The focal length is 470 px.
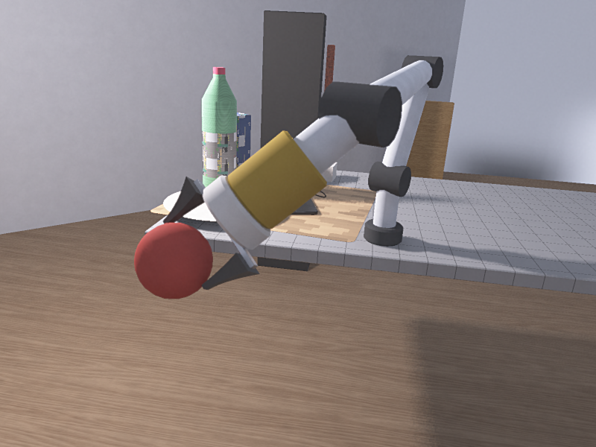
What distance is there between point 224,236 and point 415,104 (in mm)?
456

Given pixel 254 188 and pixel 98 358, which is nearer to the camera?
pixel 254 188

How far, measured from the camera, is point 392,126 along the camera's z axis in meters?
0.48

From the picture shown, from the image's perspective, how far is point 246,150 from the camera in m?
1.33

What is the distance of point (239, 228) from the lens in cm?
46.2

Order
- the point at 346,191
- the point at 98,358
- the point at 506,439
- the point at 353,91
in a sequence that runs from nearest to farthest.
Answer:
the point at 353,91 < the point at 346,191 < the point at 506,439 < the point at 98,358

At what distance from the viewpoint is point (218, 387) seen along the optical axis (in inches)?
70.37

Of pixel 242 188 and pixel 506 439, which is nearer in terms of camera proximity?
pixel 242 188

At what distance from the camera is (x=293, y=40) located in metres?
2.38

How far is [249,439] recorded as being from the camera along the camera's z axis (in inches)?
61.20

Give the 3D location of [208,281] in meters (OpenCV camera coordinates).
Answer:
(-0.093, 0.060, 0.488)

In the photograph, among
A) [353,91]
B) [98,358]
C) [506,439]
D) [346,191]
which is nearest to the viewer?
[353,91]

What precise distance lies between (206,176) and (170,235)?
2.523ft

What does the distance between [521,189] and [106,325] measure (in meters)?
1.80

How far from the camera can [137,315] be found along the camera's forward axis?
2239 mm

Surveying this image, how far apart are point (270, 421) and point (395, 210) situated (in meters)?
1.05

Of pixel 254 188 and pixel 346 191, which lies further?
pixel 346 191

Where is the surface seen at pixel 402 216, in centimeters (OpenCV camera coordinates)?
(25.1, -1.7, 112.7)

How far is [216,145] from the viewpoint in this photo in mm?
1187

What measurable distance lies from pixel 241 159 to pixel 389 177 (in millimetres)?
544

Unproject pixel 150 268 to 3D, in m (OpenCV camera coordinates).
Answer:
(-0.147, 0.045, 0.468)

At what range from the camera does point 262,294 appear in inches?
98.33

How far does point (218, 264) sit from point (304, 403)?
4.186 ft
